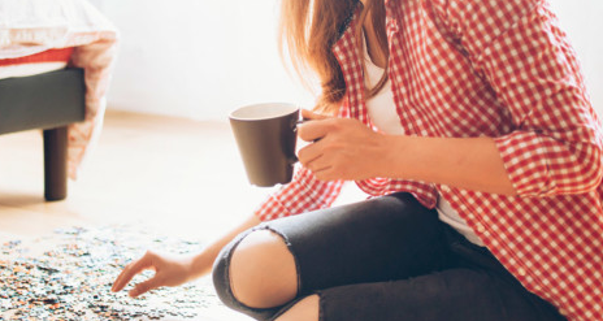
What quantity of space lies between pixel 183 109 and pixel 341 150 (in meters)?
2.75

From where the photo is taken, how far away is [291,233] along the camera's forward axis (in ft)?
4.61

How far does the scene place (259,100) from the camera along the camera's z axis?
3.65 metres

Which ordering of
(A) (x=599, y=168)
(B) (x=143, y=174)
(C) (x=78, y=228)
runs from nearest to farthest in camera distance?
1. (A) (x=599, y=168)
2. (C) (x=78, y=228)
3. (B) (x=143, y=174)

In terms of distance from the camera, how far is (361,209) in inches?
57.6

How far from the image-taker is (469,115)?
1.26m

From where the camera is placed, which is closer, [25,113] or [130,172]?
[25,113]

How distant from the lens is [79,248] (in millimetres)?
2001

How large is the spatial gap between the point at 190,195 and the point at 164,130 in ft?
3.58

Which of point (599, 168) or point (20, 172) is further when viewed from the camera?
point (20, 172)

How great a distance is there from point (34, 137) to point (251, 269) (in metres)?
2.26

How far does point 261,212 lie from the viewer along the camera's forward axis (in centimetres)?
160

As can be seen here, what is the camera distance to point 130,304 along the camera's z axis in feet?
5.50

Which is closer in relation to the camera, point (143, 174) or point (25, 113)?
point (25, 113)

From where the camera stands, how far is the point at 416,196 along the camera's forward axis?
151 cm

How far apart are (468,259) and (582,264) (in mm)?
185

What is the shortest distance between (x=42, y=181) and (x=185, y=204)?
1.77 feet

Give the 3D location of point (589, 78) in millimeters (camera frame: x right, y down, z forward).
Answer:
(928, -265, 2941)

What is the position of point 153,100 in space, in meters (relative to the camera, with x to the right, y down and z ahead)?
(-0.67, -0.27, 3.99)

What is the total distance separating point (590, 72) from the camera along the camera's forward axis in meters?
2.93

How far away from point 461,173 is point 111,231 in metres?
1.19

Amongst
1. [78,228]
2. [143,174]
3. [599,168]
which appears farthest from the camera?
[143,174]

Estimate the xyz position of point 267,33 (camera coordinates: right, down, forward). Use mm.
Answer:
(-141, -520, 3623)
